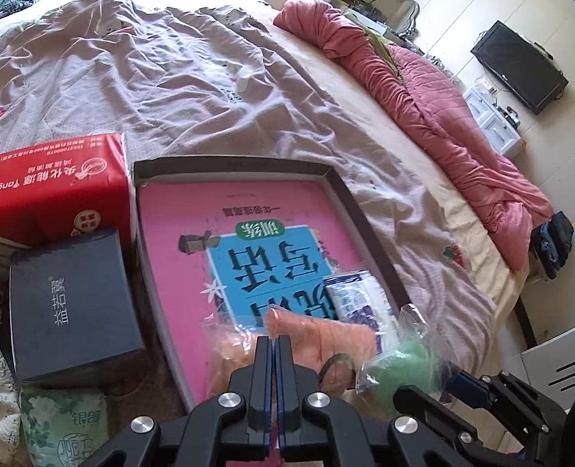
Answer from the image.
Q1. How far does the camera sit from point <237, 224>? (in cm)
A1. I'd say 24.6 cm.

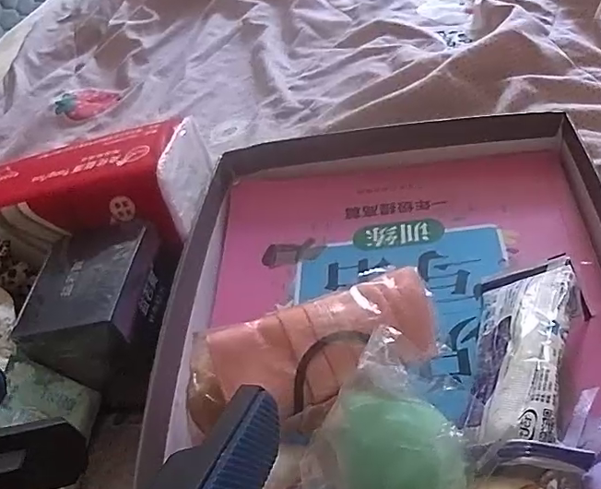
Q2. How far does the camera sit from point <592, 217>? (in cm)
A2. I'd say 27.8 cm.

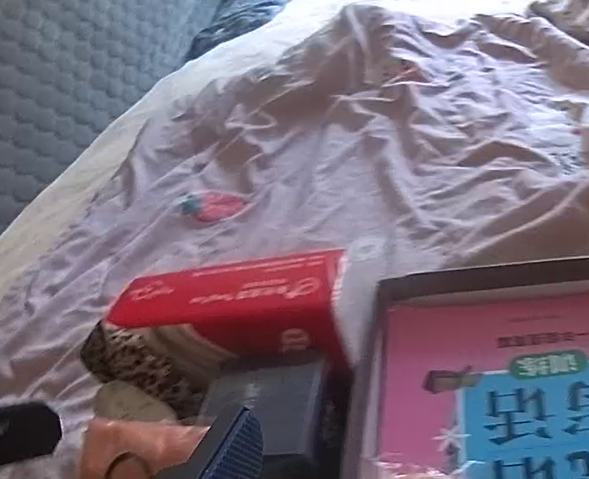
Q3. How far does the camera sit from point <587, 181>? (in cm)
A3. I'd say 39.1 cm.

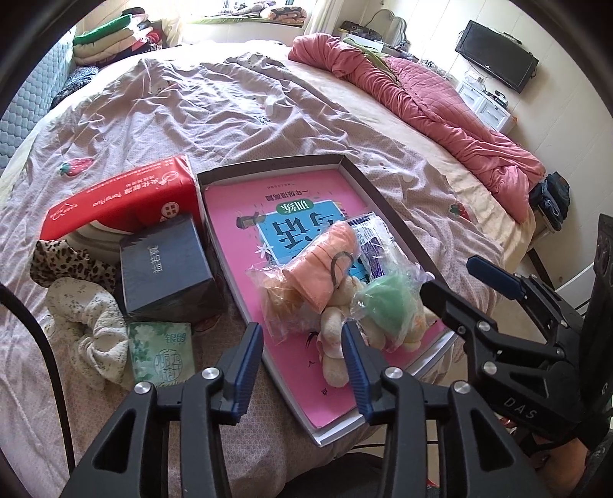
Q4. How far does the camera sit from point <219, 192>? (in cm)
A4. I'd say 26.2 cm.

